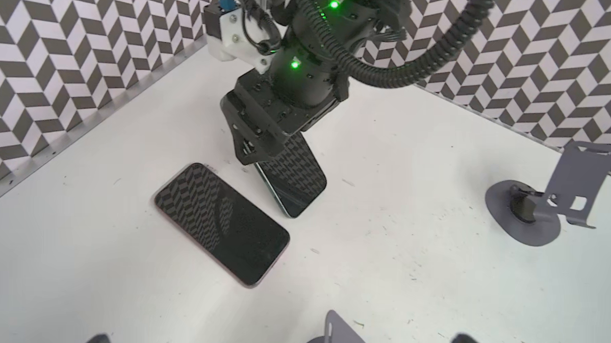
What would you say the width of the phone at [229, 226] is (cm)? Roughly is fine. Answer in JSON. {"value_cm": 7}
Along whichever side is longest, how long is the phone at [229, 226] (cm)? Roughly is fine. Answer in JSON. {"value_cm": 14}
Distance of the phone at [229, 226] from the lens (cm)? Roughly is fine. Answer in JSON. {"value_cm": 37}
